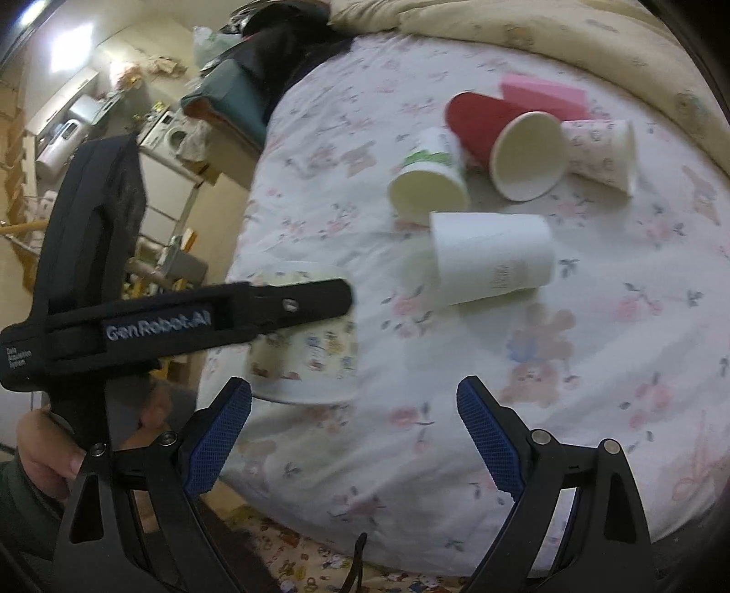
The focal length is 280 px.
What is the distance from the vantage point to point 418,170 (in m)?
0.198

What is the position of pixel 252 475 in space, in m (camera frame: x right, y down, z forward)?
(-0.105, 0.178, 0.237)

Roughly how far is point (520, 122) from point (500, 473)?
0.709ft

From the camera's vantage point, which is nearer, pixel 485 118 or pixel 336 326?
pixel 336 326

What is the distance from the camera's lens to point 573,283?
166 millimetres

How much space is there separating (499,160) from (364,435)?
0.799 ft

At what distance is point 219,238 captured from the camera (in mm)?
1556

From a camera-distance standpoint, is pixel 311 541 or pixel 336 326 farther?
pixel 311 541

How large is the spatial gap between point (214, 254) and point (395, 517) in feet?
5.519

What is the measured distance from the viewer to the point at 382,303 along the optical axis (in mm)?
252

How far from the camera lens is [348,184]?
1.086ft

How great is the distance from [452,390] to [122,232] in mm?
233

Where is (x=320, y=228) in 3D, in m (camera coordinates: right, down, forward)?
(-0.039, -0.089, 0.328)

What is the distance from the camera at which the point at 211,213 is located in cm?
181.8

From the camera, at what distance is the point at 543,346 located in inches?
6.52

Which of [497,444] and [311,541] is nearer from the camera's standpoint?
[497,444]

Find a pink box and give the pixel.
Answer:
[543, 94]

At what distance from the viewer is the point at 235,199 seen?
1635mm
